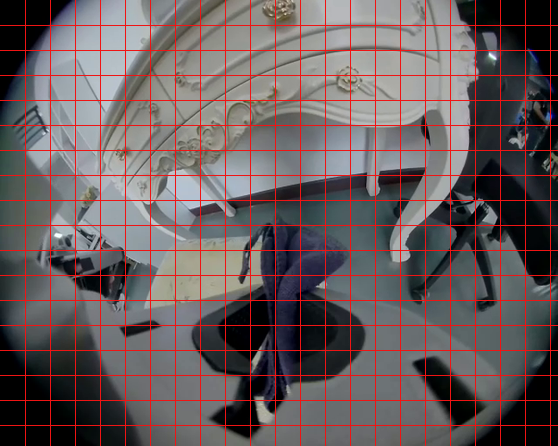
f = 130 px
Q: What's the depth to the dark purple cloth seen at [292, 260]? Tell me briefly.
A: It's about 3.7 inches away.
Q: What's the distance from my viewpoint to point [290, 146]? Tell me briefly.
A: Roughly 23.6 inches.
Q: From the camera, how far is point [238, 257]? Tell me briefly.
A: I'd estimate 7.2 inches.
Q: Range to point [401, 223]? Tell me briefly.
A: It's roughly 12.6 inches from the lens.
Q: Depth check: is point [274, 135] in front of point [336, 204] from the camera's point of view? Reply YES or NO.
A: YES
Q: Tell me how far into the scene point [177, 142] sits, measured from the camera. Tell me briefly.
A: That's 7.4 inches.
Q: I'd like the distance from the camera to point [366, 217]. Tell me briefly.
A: Depth: 23.7 inches.
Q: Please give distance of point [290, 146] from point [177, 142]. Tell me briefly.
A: 20.4 inches or so.
